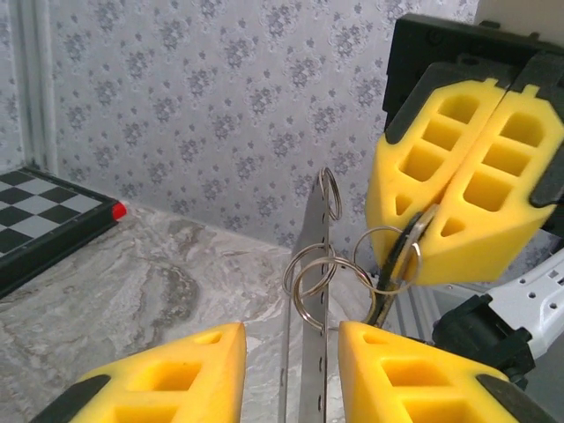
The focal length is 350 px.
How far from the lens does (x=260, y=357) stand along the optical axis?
41.5 centimetres

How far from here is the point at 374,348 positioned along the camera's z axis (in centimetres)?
7.4

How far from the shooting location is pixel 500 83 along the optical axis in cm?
10.8

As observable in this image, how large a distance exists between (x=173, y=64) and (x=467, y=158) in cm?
61.5

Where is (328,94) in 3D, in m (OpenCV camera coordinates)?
(0.071, -0.200, 0.589)

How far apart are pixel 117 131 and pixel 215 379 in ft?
2.342

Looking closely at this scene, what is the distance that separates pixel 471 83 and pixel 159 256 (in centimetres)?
50.1

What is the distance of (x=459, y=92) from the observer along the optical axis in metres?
0.109

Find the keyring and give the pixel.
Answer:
(315, 280)

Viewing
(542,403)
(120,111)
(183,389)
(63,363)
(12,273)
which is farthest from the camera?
(120,111)

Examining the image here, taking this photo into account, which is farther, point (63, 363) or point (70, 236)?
point (70, 236)

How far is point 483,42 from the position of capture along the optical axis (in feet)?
0.398

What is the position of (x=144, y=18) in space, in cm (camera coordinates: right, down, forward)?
(-24.1, -32.7, 58.0)

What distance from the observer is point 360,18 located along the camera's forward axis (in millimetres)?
534

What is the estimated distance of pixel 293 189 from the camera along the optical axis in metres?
0.671

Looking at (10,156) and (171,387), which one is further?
(10,156)

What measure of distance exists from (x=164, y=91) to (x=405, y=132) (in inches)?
24.09

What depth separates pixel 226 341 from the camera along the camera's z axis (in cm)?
7.8
